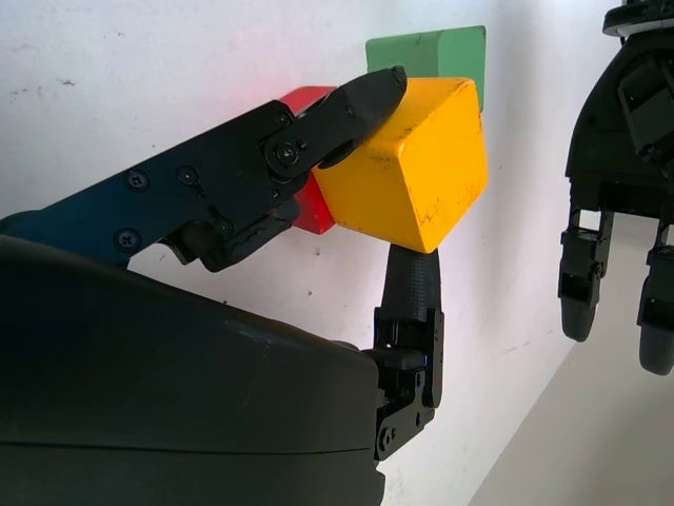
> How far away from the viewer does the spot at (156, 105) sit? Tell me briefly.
The camera is 163 mm from the spot at (156, 105).
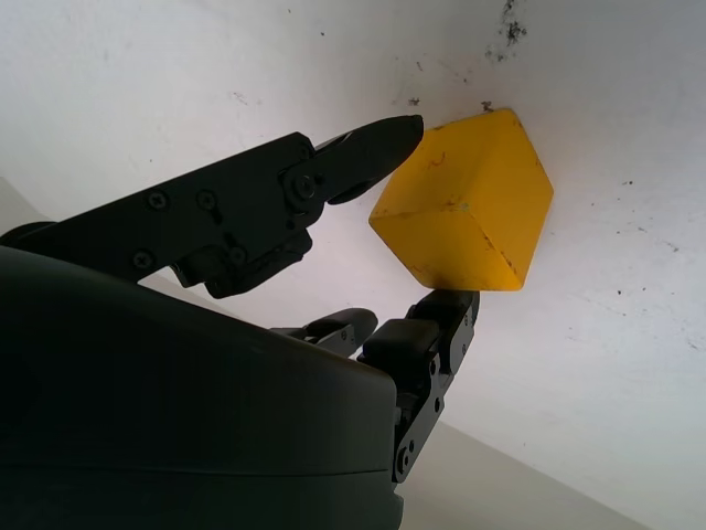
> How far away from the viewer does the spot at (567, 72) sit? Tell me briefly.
The camera is 139 mm from the spot at (567, 72).
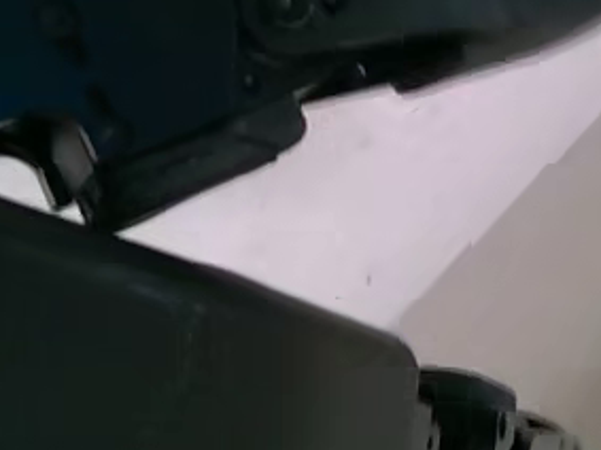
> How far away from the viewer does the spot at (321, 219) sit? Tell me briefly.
The camera is 504 mm from the spot at (321, 219).
